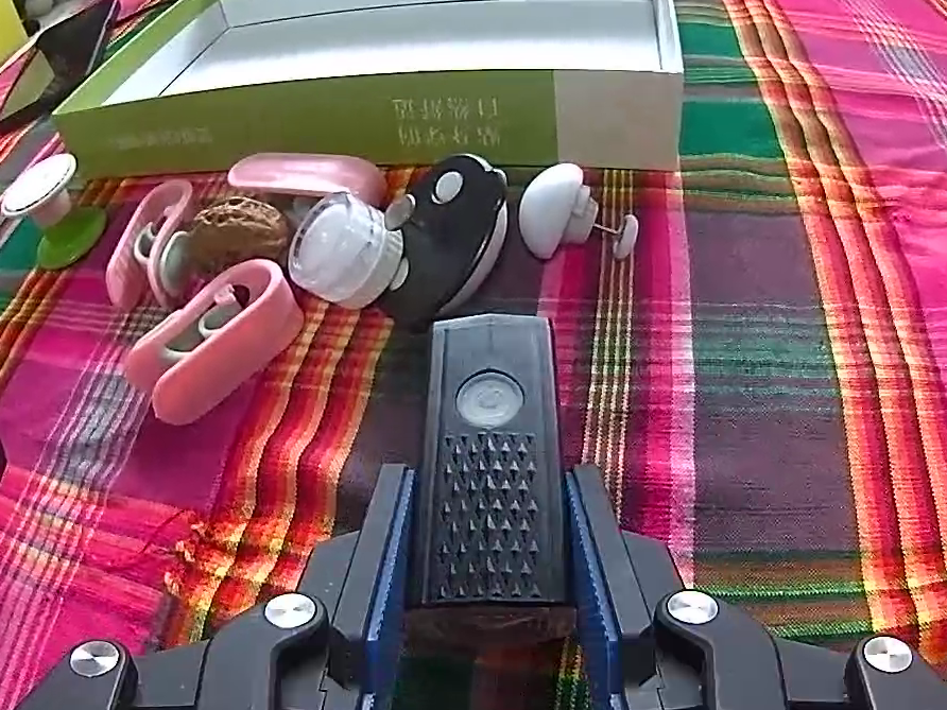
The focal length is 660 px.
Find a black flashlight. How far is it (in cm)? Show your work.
Position in the image: (493, 457)
Edge pixels: (420, 485), (562, 475)
Span in pixels = sqrt((562 - 420)^2 + (485 - 475)^2) = 142 px
Physical span ≈ 2.5 cm
Distance = focal length * physical span / span in pixels = 660 * 2.5 / 142 = 11.6 cm
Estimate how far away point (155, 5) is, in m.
0.397
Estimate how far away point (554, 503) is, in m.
0.106
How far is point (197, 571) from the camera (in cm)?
12.8
